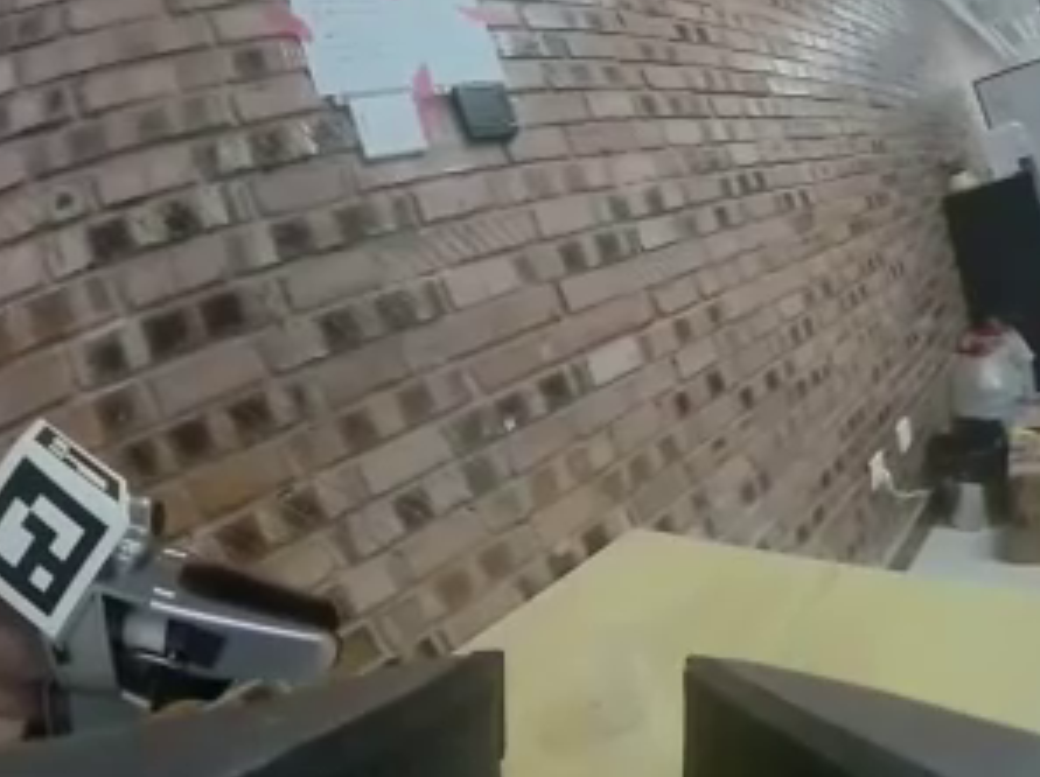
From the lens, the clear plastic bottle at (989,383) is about 1.613 m away.
